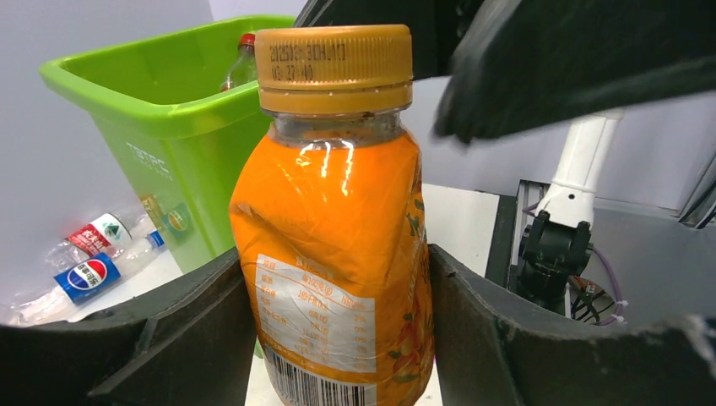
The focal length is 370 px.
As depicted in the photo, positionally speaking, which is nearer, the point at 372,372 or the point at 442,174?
the point at 372,372

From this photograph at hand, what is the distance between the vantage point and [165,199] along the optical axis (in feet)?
1.203

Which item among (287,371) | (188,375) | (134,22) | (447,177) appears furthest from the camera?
(447,177)

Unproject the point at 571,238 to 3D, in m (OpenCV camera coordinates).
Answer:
(0.271, 0.039, 0.456)

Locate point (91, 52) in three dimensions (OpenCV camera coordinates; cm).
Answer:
(-30.3, -17.7, 41.3)

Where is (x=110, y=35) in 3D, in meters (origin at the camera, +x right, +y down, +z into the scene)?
(-0.450, -0.315, 0.660)

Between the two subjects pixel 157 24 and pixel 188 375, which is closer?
pixel 188 375

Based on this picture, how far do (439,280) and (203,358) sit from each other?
0.238 ft

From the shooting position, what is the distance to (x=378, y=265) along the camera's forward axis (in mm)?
83

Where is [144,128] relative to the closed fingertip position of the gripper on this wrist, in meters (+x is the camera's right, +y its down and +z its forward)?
(-0.141, -0.072, 0.102)

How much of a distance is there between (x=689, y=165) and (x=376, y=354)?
0.837 m

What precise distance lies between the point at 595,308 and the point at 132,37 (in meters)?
0.932

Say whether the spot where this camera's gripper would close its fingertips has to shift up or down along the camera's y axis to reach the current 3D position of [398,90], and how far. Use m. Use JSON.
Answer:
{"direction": "up", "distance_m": 0.044}

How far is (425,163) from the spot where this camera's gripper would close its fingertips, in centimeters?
75.4

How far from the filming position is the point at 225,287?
103 millimetres

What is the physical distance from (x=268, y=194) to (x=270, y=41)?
3.5 cm

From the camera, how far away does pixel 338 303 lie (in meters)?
0.087

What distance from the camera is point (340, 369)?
94 millimetres

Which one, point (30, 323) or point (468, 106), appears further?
point (30, 323)

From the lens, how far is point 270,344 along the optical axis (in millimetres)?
105

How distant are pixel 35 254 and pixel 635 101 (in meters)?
0.815

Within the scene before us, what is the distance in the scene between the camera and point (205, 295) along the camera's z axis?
9.1cm

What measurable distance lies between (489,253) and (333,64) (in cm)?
62.5

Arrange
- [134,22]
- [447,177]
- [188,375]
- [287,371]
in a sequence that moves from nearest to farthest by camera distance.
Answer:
1. [188,375]
2. [287,371]
3. [134,22]
4. [447,177]

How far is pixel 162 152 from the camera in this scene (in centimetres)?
29.6

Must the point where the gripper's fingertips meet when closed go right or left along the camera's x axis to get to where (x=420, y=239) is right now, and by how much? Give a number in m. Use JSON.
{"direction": "right", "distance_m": 0.023}

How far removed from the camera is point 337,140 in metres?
0.085
